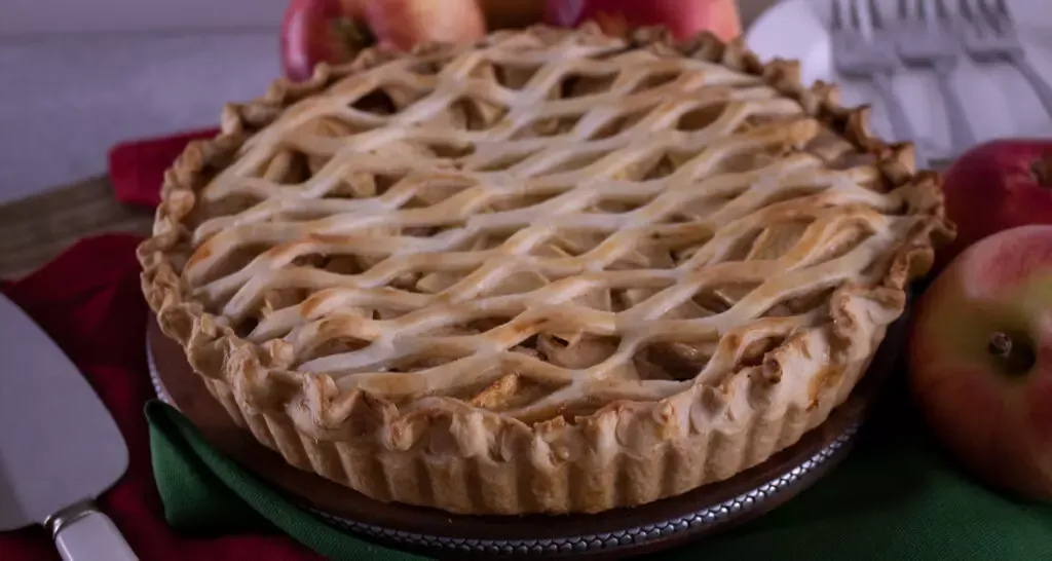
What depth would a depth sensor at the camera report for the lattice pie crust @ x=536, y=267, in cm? 46.0
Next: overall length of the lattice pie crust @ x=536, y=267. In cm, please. 25.0
